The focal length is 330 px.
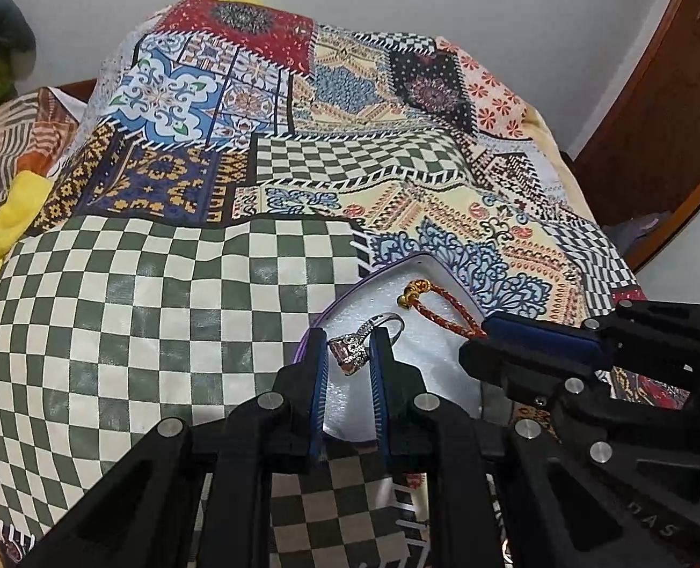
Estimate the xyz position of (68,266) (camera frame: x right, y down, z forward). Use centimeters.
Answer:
(-14.3, -0.5, 12.3)

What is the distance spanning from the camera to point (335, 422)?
12.5cm

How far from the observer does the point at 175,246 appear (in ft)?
0.511

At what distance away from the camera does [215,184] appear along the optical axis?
0.717ft

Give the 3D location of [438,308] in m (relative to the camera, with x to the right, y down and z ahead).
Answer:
(0.042, 0.012, 0.154)

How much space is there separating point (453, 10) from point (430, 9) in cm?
10.7

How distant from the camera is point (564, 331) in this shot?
10.9 cm

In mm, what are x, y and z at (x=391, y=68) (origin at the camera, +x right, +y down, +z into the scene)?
(74, -380, 491)

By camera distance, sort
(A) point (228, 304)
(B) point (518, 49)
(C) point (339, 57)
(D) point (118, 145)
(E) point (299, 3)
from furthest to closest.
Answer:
(B) point (518, 49), (E) point (299, 3), (C) point (339, 57), (D) point (118, 145), (A) point (228, 304)

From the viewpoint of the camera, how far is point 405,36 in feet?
1.674

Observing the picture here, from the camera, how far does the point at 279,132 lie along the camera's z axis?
1.025 ft

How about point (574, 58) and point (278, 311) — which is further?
point (574, 58)

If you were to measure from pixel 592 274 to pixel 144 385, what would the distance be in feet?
1.088

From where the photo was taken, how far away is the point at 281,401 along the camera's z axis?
8.1 centimetres

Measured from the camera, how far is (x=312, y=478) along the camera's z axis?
13.2 cm

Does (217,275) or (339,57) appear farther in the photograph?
(339,57)

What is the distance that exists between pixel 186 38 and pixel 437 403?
1.484 ft

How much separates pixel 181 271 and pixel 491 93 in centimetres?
60.9

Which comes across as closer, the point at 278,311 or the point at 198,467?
the point at 198,467

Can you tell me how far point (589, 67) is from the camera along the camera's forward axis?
1191 millimetres

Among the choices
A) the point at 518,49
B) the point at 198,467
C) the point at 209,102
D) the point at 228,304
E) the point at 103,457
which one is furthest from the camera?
the point at 518,49

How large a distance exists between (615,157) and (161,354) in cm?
219.5

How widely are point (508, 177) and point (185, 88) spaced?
382mm
